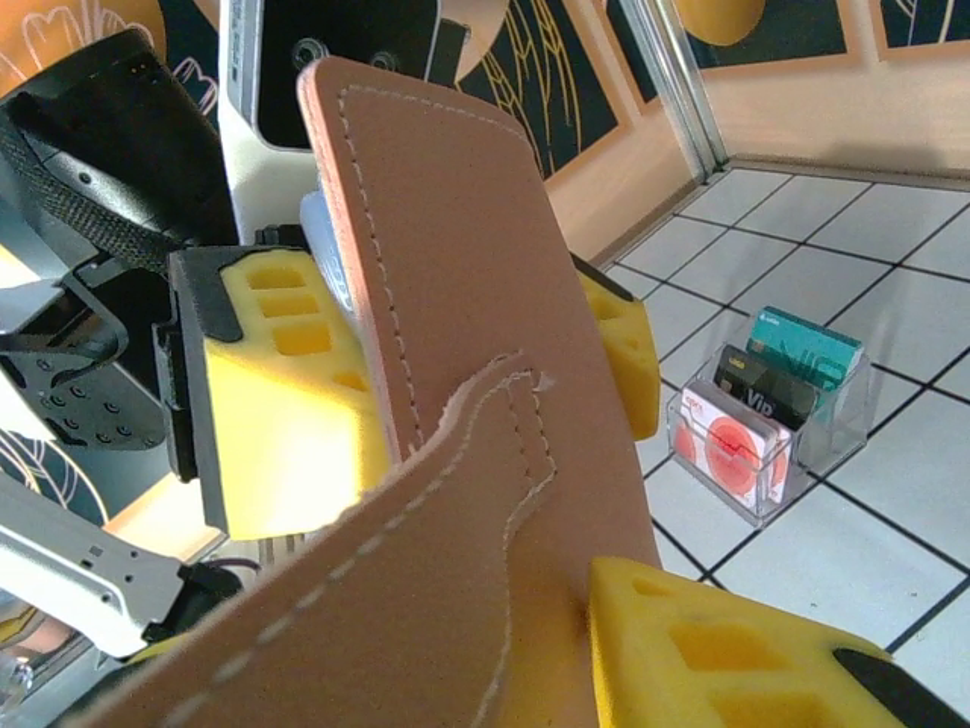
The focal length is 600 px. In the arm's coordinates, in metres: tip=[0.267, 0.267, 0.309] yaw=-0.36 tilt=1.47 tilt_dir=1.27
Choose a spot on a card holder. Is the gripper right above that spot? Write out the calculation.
Card holder: at (455, 288)
Where the gripper would land: (497, 591)
Gap right in the image ≈ 0.014 m, after correcting for the viewing angle (in raw pixels, the point is left of the landing spot)
Gap up in the image ≈ 0.025 m
Image right, in the arm's axes = (cos(yaw), sin(yaw)) = (cos(-0.36), sin(-0.36)) = (0.936, -0.352)
Image up, in the arm's axes = (-sin(yaw), cos(yaw)) = (0.352, 0.936)
Move = gap right · image right + gap up · image up = 0.014 · (0.936, -0.352) + 0.025 · (0.352, 0.936) = (0.022, 0.018) m
Goal = tip + move = (0.267, 0.267) + (0.022, 0.018) = (0.289, 0.285) m
Distance to move = √(0.022² + 0.018²) = 0.028 m
Lined up (within 0.02 m)? 0.028 ≥ 0.02, so no
